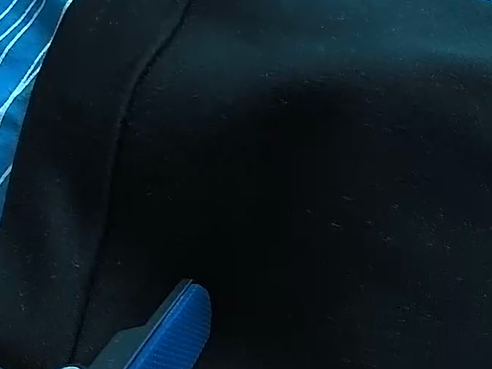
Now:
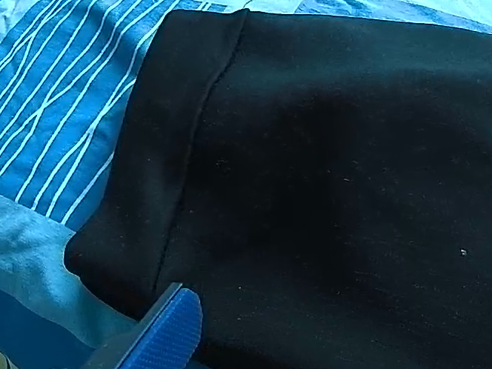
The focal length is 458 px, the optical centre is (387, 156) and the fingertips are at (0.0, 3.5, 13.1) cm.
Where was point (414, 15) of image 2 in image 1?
out of view
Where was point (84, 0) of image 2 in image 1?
out of view
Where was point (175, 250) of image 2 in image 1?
[97, 319]
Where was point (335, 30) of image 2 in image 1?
out of view
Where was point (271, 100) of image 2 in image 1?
[231, 81]
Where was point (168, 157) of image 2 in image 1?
[83, 174]
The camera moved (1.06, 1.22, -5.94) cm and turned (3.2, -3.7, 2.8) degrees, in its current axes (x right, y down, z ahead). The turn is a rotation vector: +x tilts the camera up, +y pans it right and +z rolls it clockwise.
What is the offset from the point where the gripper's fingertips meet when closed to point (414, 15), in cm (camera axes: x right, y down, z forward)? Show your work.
In image 1: out of view, so can't triangulate
Estimated depth ≈ 27.5 cm
Right of the camera ≈ 1.7 cm
Down from the camera ≈ -8.8 cm
Offset = (right, down, depth) - fingertips = (1.7, -8.8, 27.5) - (0.0, 3.5, 13.1) = (1.7, -12.3, 14.4) cm
Would the fingertips close on that exact spot? no
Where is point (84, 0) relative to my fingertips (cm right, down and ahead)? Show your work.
In image 1: out of view, so can't triangulate
Estimated depth ≈ 23.6 cm
Right of the camera ≈ -19.7 cm
Down from the camera ≈ -10.1 cm
Offset = (right, down, depth) - fingertips = (-19.7, -10.1, 23.6) - (0.0, 3.5, 13.1) = (-19.7, -13.6, 10.5) cm
Would the fingertips close on that exact spot? no
